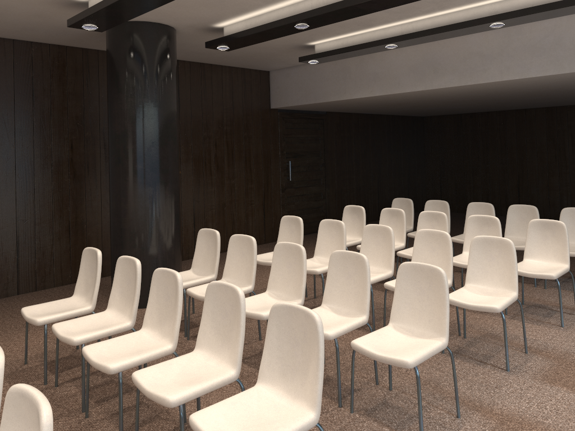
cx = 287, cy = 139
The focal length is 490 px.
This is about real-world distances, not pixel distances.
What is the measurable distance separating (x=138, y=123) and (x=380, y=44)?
3.00 m

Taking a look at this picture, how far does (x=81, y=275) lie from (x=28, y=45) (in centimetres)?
342

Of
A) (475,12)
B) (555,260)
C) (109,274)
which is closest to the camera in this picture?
(555,260)

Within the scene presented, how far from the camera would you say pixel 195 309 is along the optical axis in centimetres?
528

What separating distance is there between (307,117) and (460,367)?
651 centimetres

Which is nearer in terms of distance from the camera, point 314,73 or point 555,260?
point 555,260

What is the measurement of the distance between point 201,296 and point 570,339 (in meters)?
3.15

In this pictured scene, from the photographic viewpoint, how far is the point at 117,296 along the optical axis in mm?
3807

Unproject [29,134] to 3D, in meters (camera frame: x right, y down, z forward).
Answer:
(-3.24, -0.06, 6.19)

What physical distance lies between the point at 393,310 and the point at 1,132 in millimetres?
5093

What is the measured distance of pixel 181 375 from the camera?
107 inches

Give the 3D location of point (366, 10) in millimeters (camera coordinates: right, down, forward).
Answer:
(722, -1169, 4470)

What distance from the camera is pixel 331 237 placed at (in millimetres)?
5439

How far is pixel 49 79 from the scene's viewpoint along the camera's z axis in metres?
6.38

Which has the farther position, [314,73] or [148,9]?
[314,73]

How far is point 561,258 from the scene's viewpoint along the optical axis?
15.9 feet

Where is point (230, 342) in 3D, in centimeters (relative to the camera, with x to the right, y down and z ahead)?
(-33, 117, 283)

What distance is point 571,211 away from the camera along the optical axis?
587 cm

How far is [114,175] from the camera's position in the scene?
5480 mm

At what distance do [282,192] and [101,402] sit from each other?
6042 millimetres

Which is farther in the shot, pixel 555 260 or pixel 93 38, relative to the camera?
pixel 93 38

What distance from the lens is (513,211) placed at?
633cm

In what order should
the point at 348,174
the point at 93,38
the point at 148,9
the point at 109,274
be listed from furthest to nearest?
the point at 348,174
the point at 109,274
the point at 93,38
the point at 148,9
